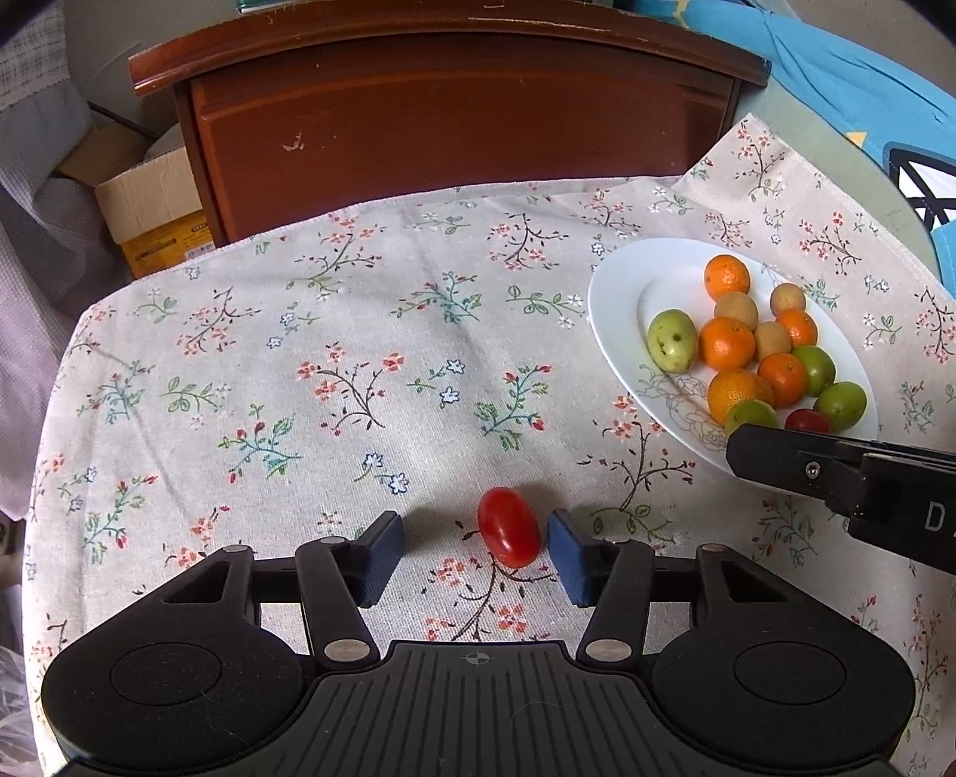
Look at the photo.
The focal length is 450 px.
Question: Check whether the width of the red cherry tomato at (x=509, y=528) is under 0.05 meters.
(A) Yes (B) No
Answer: (A) Yes

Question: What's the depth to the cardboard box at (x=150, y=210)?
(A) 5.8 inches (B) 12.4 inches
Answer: (B) 12.4 inches

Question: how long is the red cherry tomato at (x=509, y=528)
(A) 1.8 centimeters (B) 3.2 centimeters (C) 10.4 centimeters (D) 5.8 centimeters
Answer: (B) 3.2 centimeters

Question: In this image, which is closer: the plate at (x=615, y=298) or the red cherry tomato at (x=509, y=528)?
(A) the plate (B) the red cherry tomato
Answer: (B) the red cherry tomato

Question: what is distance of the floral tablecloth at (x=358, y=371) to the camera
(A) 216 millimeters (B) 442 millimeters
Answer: (A) 216 millimeters

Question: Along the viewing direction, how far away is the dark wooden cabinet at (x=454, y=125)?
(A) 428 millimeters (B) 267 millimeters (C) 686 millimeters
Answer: (B) 267 millimeters

